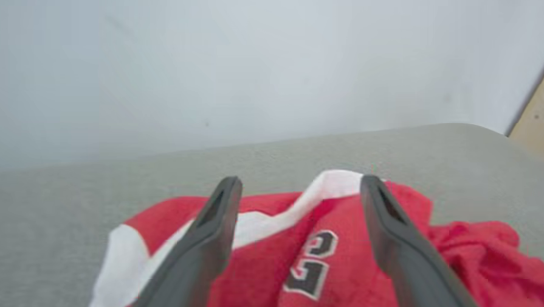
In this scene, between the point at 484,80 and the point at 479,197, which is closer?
the point at 479,197

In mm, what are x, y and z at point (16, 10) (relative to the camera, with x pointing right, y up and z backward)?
(-333, 186, -401)

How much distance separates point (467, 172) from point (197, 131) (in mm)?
467

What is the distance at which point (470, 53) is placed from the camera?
0.783 metres

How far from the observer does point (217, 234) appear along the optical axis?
3.24 inches

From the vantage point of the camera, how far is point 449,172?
40.4 cm

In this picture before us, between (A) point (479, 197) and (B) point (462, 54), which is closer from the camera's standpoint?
(A) point (479, 197)

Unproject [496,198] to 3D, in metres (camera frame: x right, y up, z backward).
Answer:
(0.284, -0.056, -0.353)

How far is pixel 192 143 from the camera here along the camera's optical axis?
594mm

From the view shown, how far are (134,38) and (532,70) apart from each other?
117.6 cm

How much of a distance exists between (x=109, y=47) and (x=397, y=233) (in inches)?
19.98

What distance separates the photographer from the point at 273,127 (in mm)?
654

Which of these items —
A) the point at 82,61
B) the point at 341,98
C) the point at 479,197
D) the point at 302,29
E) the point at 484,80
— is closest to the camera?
the point at 479,197

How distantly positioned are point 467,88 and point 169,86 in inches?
32.81

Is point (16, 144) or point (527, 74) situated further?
point (527, 74)

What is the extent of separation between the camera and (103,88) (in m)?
0.487

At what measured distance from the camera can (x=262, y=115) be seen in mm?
627

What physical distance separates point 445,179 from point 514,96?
0.859m

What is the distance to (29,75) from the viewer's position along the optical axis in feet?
1.447

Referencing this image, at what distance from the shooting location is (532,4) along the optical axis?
783 mm

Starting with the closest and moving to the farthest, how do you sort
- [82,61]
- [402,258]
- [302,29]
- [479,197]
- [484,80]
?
[402,258]
[479,197]
[82,61]
[302,29]
[484,80]

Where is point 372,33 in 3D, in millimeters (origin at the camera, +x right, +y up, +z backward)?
(216, 259, -633)

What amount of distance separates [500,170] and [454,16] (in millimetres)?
456
